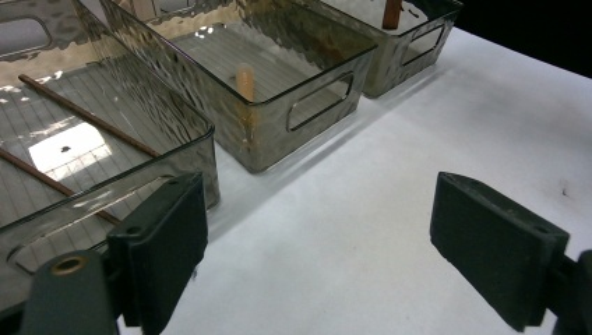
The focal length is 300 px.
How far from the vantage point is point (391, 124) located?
32.4 centimetres

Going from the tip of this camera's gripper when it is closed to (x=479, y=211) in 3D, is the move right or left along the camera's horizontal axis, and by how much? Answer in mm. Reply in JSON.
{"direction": "right", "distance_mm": 37}

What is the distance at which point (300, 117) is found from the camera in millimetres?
314

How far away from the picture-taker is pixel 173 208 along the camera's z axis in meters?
0.074

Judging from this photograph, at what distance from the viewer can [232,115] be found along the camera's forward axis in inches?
9.11

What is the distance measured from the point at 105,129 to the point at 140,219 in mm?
257

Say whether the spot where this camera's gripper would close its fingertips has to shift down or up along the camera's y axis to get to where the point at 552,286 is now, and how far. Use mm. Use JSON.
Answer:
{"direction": "down", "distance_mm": 17}

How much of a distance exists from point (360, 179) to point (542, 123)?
25.0cm

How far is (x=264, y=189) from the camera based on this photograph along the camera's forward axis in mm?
255

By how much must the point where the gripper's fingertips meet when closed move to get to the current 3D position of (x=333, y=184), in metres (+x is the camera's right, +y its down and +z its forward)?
(0.023, 0.007, 0.150)

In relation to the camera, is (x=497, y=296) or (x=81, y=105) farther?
(x=81, y=105)

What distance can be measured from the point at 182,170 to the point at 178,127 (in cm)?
6.9

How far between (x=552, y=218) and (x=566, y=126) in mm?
159

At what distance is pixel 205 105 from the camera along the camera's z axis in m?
0.257

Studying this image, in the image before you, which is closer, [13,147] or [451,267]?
[451,267]

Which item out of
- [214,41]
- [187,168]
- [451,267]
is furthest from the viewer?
[214,41]

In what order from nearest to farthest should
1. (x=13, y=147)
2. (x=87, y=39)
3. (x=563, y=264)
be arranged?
(x=563, y=264) < (x=13, y=147) < (x=87, y=39)

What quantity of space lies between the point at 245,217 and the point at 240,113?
0.258 ft

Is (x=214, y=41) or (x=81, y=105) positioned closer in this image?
(x=81, y=105)

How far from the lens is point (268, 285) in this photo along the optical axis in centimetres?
20.2

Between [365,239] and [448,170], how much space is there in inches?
4.71

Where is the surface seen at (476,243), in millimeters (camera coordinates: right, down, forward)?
(47, 20, 78)

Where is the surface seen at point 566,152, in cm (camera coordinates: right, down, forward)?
(28.6, -1.6, 31.8)

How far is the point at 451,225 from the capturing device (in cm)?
8.6

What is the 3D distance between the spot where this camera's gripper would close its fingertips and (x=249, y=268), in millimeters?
121

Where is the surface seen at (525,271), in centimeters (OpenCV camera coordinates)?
(5.0, 2.2, 6.5)

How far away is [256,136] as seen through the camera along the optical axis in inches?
8.97
